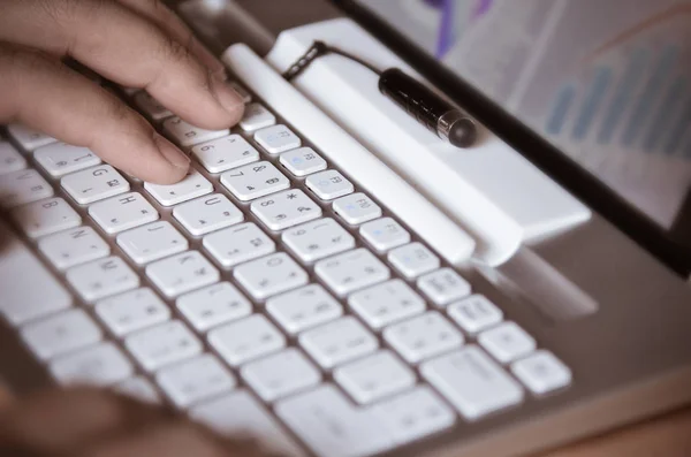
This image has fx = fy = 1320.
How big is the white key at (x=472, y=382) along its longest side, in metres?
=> 0.024
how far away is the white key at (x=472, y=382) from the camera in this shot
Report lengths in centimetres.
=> 30.4
